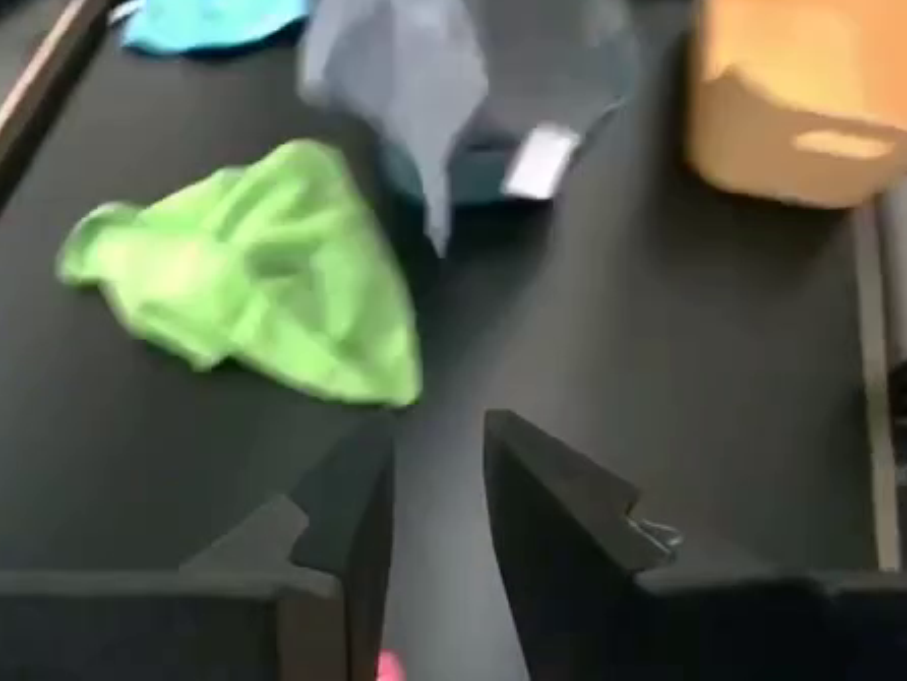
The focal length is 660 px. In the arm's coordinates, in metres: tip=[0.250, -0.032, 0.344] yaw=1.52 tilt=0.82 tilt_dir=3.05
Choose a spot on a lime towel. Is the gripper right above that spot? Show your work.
Lime towel: pixel (245, 273)
Where the gripper would land: (376, 598)
Gap right in the image ≈ -0.096 m
Gap up in the image ≈ 0.216 m
Image right, in the arm's axes = (cos(yaw), sin(yaw)) = (cos(1.52), sin(1.52)) = (0.051, 0.999)
Image up, in the arm's axes = (-sin(yaw), cos(yaw)) = (-0.999, 0.051)
Move = gap right × image right + gap up × image up = -0.096 × (0.051, 0.999) + 0.216 × (-0.999, 0.051) = (-0.221, -0.085) m
New position = tip + move = (0.250, -0.032) + (-0.221, -0.085) = (0.029, -0.117) m
Distance to move = √((-0.221)² + (-0.085)²) = 0.237 m
Lined up (within 0.02 m)? 0.237 ≥ 0.02, so no
